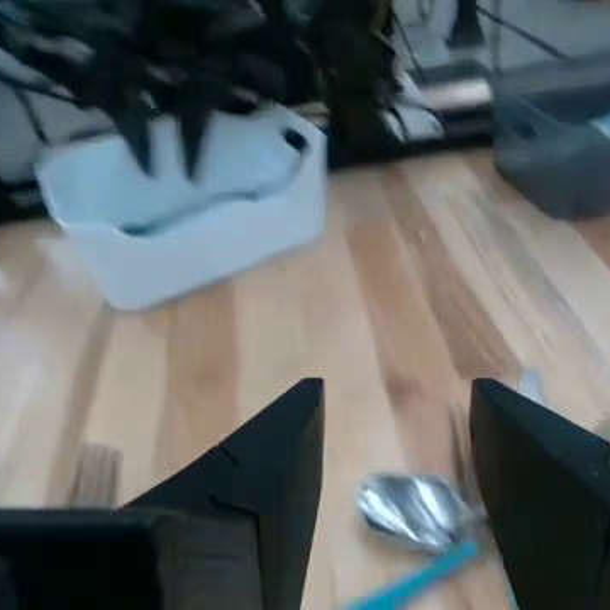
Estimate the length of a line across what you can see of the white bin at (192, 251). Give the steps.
Actual size ≈ 18.9 cm
Opposite edges: (68, 237), (325, 164)
Apparent size = √((325 - 68)² + (237 - 164)²) = 267 px
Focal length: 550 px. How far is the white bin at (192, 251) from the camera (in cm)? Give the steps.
Distance = focal length · actual size / apparent size = 550 · 18.9 / 267 = 38.9 cm
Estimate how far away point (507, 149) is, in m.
0.480
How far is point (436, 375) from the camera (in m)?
0.329
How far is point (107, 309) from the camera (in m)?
0.412
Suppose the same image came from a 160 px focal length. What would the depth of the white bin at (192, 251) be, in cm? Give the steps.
Distance = focal length · actual size / apparent size = 160 · 18.9 / 267 = 11.3 cm
